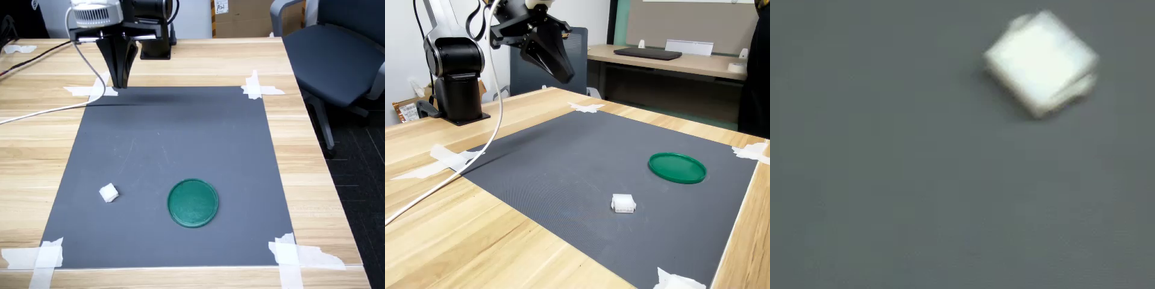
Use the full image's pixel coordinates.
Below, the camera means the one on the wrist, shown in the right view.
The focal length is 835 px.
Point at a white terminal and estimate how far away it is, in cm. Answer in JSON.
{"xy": [1041, 62], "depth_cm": 26.2}
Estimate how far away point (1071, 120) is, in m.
0.27
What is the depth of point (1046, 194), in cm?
25.9
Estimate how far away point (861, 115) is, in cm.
27.5
